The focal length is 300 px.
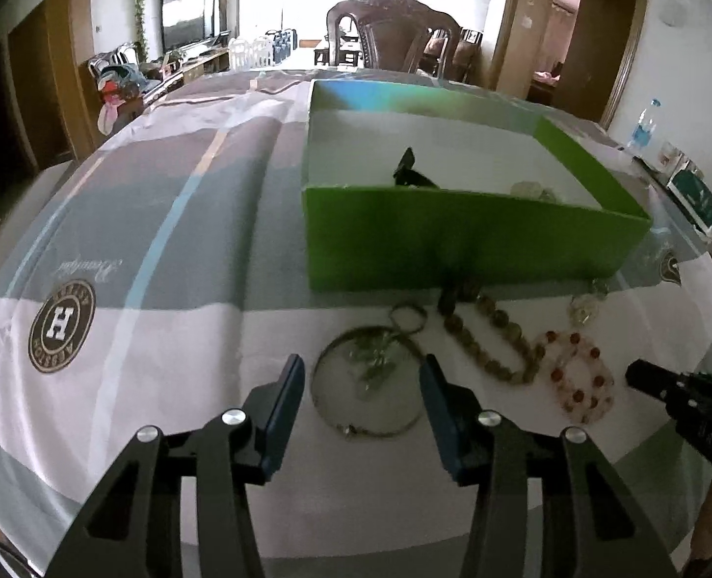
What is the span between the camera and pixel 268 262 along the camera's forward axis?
0.635 ft

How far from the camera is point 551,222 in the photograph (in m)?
0.148

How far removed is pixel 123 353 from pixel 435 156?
310 millimetres

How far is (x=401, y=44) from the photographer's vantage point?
29.86 inches

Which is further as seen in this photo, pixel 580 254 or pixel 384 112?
pixel 384 112

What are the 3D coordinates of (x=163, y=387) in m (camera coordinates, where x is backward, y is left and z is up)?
(-0.134, 0.105, -0.054)

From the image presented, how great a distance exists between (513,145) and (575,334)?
232mm

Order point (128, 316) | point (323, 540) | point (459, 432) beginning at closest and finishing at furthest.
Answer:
point (459, 432) → point (323, 540) → point (128, 316)

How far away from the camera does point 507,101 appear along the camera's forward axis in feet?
1.838

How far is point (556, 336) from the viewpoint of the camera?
171mm

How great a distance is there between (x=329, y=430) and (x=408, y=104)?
12.01 inches

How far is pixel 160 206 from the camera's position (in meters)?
0.225

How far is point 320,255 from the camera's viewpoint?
6.08 inches

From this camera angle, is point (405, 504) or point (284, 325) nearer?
point (405, 504)

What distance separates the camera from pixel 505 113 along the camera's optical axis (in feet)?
0.921

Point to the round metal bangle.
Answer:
(368, 390)

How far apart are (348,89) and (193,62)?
4371 millimetres

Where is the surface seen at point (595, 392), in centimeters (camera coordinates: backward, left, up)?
(-14.6, -16.0, -7.1)
